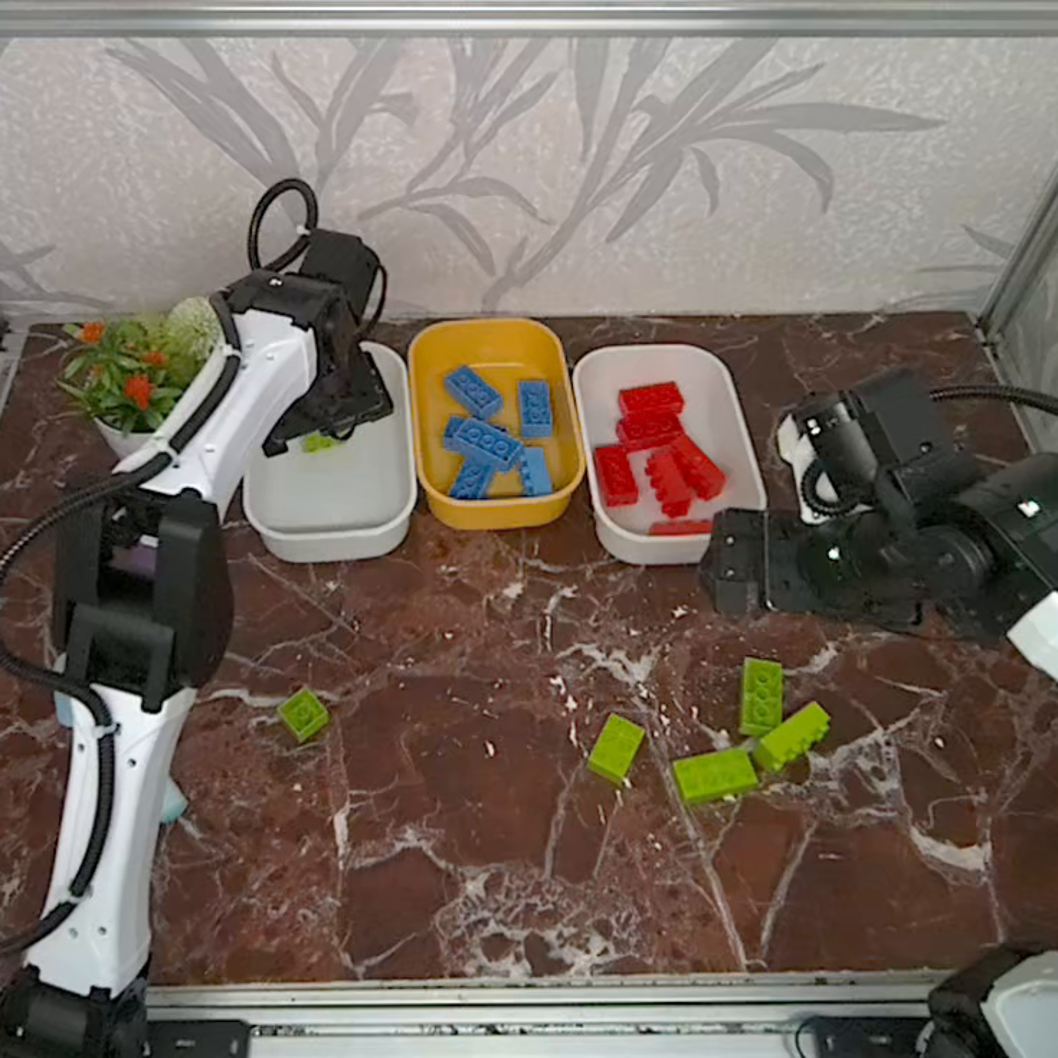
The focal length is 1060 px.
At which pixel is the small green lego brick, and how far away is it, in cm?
(619, 743), 90.1 cm
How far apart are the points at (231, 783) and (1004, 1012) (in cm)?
57.6
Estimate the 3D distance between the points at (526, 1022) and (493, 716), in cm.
23.7
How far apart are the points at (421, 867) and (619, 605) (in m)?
0.300
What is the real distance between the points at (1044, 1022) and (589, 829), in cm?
34.7
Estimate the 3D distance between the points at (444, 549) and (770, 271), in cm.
51.9
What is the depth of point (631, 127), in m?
1.080
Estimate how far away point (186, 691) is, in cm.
63.5
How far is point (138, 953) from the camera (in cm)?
67.2
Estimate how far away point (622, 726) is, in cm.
90.8
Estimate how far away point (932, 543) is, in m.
0.516
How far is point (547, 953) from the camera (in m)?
0.809
